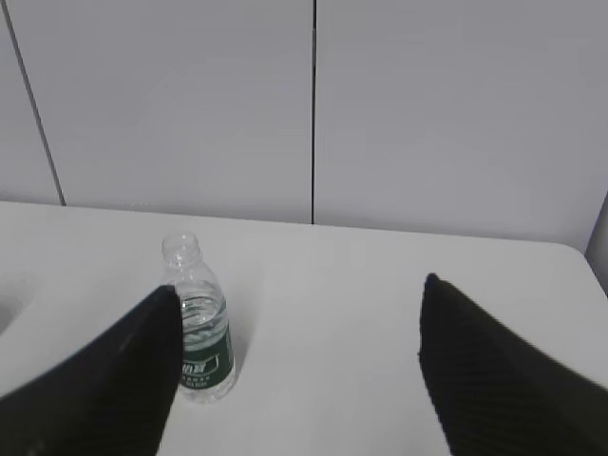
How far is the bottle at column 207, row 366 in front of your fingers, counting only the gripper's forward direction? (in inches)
9.1 inches.
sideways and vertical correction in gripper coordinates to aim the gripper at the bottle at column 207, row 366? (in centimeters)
Left: 8.2 centimeters; down: 23.0 centimeters.
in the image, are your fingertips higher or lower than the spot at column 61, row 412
Higher.
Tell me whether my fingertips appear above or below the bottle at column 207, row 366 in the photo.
Above.
